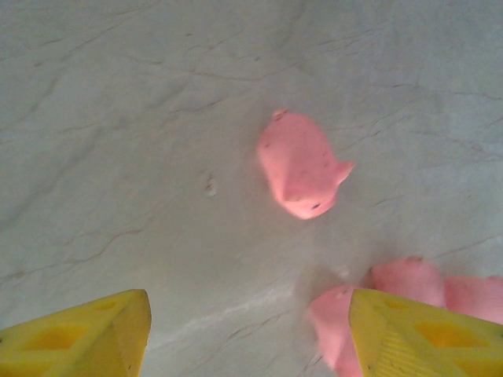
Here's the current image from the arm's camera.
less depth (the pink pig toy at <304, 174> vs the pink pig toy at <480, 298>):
pink pig toy at <304, 174>
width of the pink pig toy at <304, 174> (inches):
1.7
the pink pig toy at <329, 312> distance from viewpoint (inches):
5.4
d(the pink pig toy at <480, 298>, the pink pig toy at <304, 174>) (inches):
4.3
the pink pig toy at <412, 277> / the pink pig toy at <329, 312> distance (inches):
1.6
